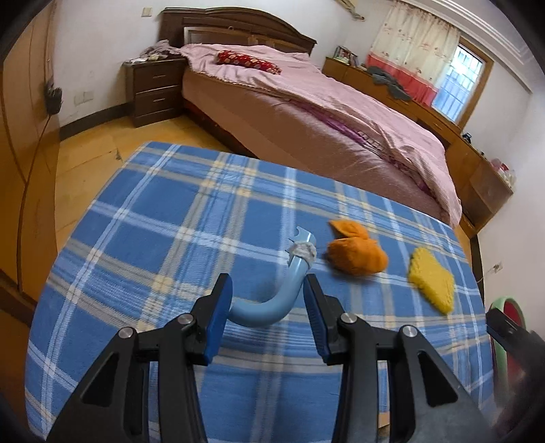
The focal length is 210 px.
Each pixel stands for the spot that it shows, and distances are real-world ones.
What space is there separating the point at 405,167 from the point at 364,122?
243mm

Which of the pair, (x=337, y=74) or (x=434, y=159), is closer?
(x=434, y=159)

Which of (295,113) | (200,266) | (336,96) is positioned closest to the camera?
(200,266)

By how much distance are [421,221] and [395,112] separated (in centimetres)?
196.6

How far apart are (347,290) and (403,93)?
10.450 ft

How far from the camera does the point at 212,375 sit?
100 millimetres

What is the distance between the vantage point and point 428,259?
19.8cm

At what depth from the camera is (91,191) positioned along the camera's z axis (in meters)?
0.79

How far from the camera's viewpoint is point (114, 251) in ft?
0.43

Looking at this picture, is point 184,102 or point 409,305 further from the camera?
point 184,102

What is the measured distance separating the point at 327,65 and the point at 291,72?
1.90 m

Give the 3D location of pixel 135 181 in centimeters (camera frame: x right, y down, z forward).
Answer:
(-14.0, -4.6, 18.3)

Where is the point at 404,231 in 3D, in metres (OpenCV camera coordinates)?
(0.183, 0.008, 0.244)

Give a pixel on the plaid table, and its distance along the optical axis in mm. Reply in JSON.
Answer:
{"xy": [143, 218], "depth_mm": 159}

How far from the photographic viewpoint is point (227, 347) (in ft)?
0.38

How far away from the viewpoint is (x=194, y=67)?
106.1cm

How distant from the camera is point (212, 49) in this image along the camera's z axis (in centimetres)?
115.7

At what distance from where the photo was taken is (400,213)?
0.27m
